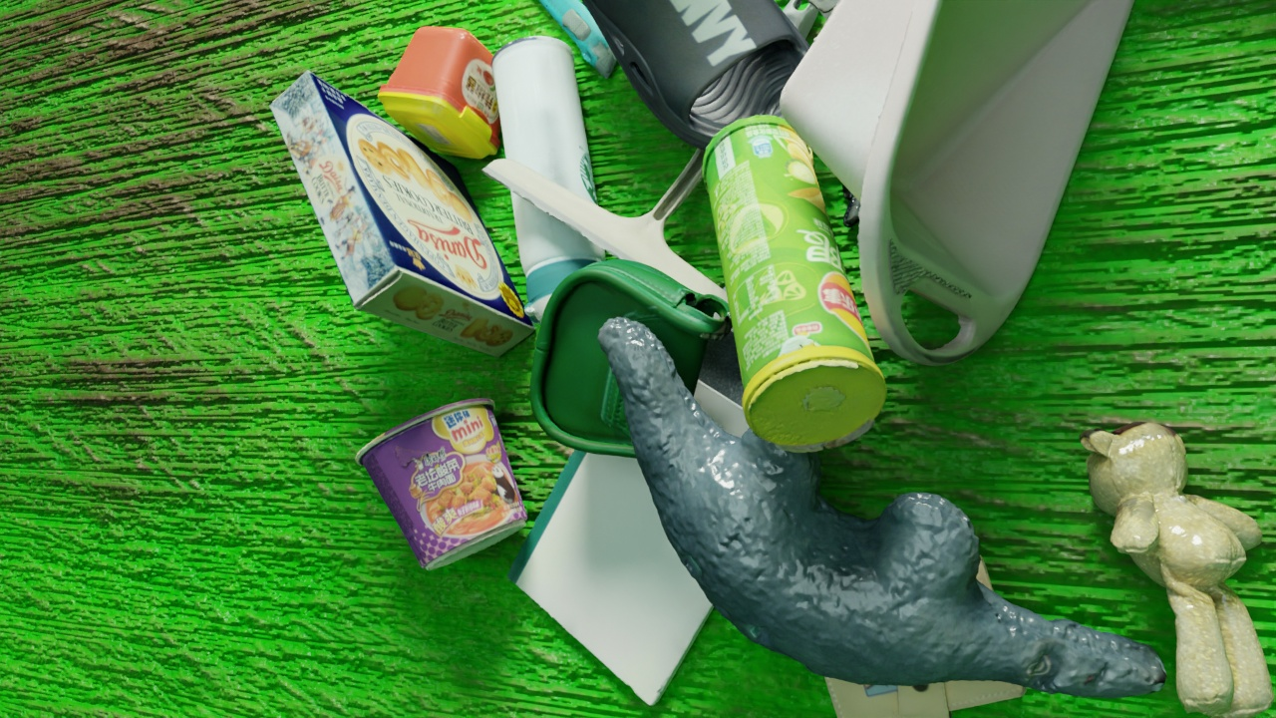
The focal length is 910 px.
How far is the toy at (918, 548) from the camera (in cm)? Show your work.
Edges: (603, 351), (1165, 673)
Real span across the line of sight: about 37.1 cm
Span in pixels = sqrt((1165 - 603)^2 + (673 - 351)^2) = 648 px
Depth = focal length * real span / span in pixels = 910 * 37.1 / 648 = 52.1 cm
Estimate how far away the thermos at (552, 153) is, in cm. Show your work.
Edges: (501, 48), (539, 320)
Real span across the line of sight: about 21.0 cm
Span in pixels = sqrt((539 - 501)^2 + (320 - 48)^2) = 275 px
Depth = focal length * real span / span in pixels = 910 * 21.0 / 275 = 69.5 cm
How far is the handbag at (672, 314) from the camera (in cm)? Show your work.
Edges: (659, 270), (576, 450)
Real span across the line of sight: about 12.9 cm
Span in pixels = sqrt((659 - 576)^2 + (450 - 270)^2) = 198 px
Depth = focal length * real span / span in pixels = 910 * 12.9 / 198 = 59.3 cm
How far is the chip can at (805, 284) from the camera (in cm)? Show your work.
Edges: (759, 116), (825, 448)
Real span across the line of sight: about 19.4 cm
Span in pixels = sqrt((825 - 759)^2 + (448 - 116)^2) = 338 px
Depth = focal length * real span / span in pixels = 910 * 19.4 / 338 = 52.2 cm
